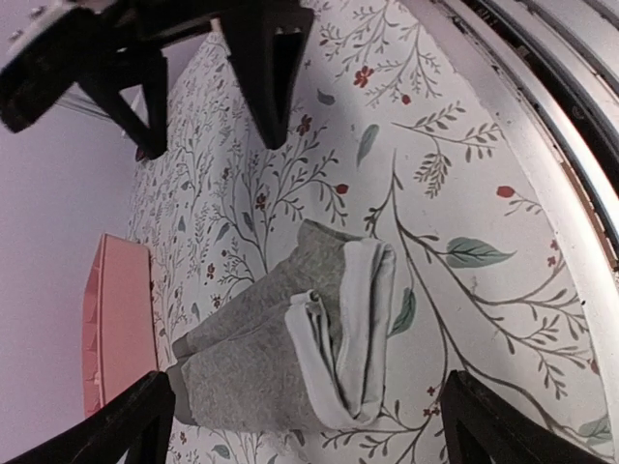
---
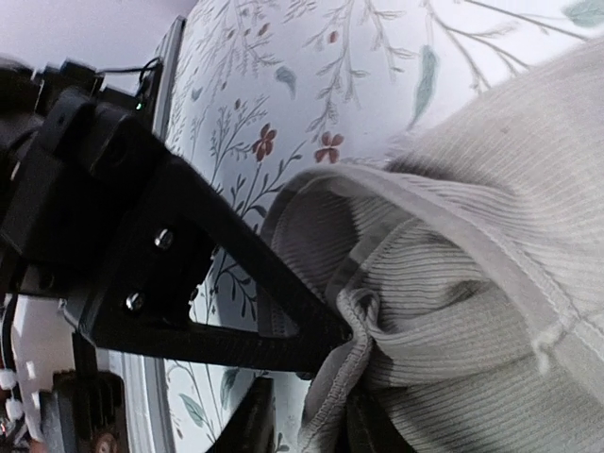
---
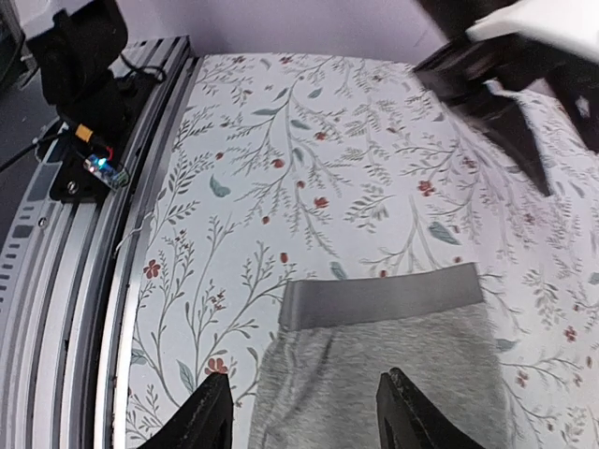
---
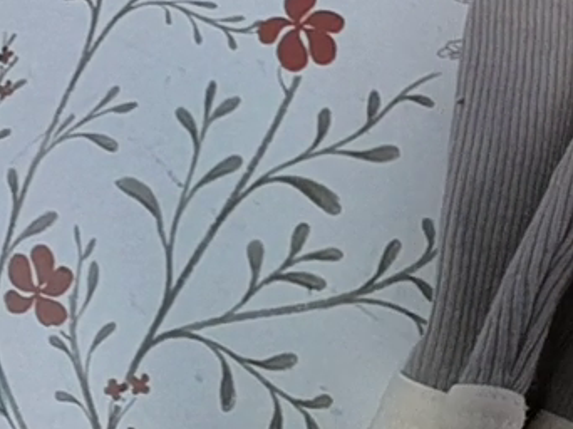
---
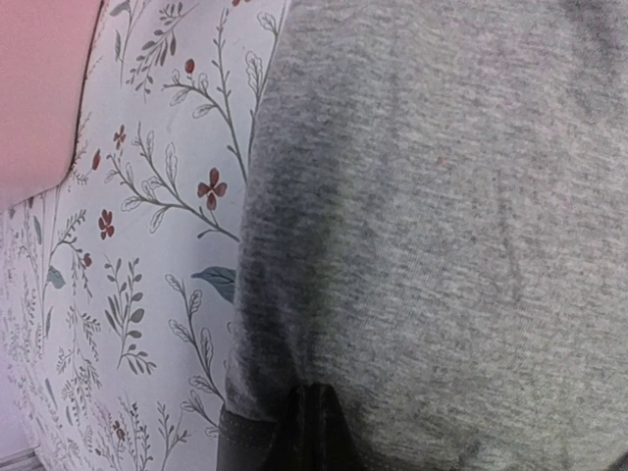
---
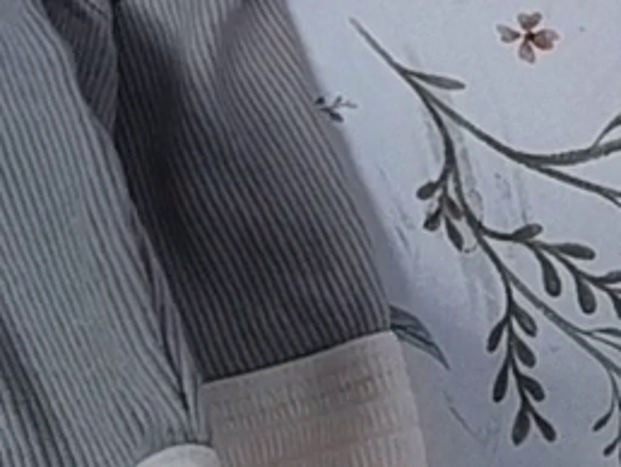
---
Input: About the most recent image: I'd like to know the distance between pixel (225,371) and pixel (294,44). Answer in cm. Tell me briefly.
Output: Roughly 6.6 cm.
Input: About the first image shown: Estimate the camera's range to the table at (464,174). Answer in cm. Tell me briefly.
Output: Estimated at 14.9 cm.
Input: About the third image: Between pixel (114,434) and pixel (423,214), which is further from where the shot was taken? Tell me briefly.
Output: Pixel (423,214) is the farther one.
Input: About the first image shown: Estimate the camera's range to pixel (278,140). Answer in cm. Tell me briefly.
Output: Its depth is about 16.8 cm.
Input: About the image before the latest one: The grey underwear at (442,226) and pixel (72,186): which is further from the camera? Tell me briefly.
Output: Pixel (72,186) lies farther out.
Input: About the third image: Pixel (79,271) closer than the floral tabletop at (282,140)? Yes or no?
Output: Yes.
